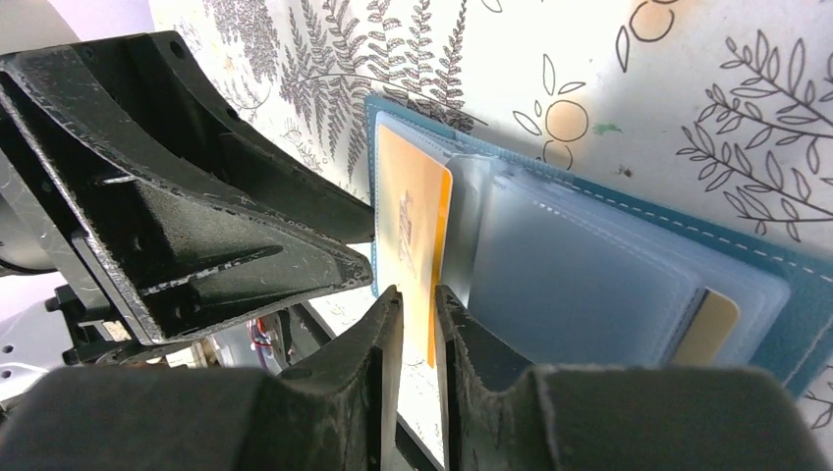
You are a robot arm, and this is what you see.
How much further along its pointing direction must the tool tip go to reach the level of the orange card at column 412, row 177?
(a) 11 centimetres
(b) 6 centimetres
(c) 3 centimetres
(c) 3 centimetres
